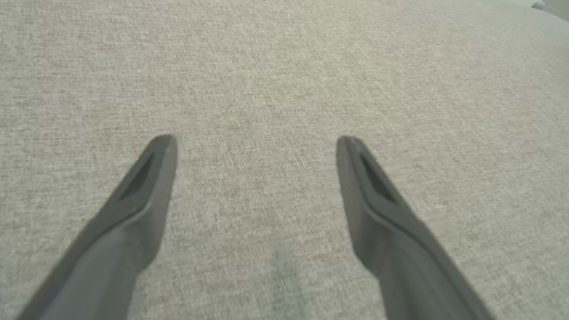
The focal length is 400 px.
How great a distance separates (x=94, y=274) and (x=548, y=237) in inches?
7.24

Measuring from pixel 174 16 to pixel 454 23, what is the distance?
0.232m

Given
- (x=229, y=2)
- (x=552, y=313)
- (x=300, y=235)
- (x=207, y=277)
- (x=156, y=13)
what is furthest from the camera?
(x=229, y=2)

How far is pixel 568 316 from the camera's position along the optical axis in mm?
158

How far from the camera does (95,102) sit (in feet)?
0.451

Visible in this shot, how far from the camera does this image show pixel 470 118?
0.223m

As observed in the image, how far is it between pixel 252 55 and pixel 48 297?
149mm

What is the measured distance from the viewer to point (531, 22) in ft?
1.338

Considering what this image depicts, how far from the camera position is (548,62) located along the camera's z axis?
0.330 metres

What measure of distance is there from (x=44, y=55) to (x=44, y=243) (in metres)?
0.080

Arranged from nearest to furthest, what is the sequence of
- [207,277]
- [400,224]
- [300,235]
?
1. [400,224]
2. [207,277]
3. [300,235]

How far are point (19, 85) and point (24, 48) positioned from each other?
0.072ft

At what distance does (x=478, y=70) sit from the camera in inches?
10.59

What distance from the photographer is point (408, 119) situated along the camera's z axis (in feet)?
0.661

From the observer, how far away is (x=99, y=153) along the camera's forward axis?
125 mm

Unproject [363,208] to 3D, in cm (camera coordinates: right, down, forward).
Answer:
(1.7, 1.0, 9.0)

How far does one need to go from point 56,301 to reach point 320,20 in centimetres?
21.9

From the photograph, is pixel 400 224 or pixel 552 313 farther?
pixel 552 313

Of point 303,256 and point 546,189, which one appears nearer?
point 303,256

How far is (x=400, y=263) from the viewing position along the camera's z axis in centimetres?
8.0

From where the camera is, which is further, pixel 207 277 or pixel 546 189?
pixel 546 189

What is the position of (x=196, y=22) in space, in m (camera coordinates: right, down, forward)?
(-0.044, -0.069, 0.194)

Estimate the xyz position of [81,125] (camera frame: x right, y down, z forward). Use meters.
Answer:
(-0.068, -0.011, 0.129)
